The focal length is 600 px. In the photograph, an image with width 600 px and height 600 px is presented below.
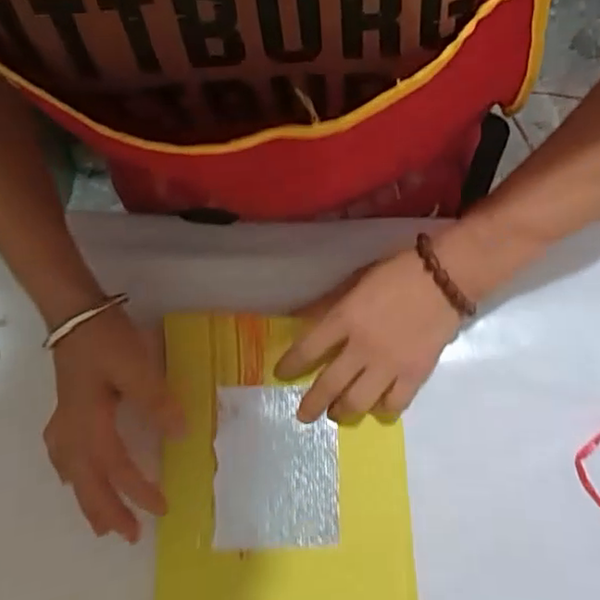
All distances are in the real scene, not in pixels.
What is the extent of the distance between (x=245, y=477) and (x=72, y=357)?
0.452 feet

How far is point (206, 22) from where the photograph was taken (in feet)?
0.664

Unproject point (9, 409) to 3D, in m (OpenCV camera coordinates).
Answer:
(-0.202, 0.076, 0.439)

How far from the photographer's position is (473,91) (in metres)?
0.288

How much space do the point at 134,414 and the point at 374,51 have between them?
0.252m

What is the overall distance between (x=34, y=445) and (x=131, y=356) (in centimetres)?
13.2

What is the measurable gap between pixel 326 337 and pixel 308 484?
10.5cm

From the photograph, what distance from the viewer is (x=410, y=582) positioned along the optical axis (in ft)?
1.296

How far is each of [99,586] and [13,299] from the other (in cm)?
21.1

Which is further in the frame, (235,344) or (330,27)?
(235,344)

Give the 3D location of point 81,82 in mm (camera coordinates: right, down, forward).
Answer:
(-79, -80, 224)

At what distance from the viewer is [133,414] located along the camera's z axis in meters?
0.365

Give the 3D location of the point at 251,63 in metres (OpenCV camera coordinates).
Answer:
(-0.017, -0.085, 0.216)

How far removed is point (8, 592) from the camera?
1.340 feet

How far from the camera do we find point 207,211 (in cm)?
40.4

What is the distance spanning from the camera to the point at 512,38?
9.59 inches

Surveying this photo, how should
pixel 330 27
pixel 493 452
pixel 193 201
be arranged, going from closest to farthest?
pixel 330 27
pixel 193 201
pixel 493 452

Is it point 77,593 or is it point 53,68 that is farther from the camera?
point 77,593

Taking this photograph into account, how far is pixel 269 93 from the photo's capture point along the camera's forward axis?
0.771 feet

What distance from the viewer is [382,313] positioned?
0.364 m

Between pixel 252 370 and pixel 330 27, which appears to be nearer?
pixel 330 27

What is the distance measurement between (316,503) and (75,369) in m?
0.176

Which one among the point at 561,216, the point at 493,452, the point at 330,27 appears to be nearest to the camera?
the point at 330,27
